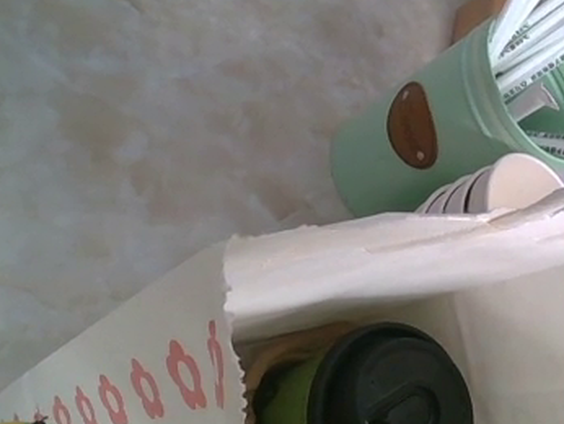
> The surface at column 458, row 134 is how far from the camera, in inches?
Roughly 14.9 inches.
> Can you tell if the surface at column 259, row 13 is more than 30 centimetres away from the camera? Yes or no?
Yes.
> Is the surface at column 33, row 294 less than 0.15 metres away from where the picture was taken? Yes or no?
No.
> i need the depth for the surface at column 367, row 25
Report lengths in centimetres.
Roughly 55.2 centimetres.
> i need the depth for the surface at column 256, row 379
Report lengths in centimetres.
Roughly 33.9 centimetres.
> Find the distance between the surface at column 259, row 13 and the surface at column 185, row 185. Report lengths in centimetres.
Roughly 16.0 centimetres.
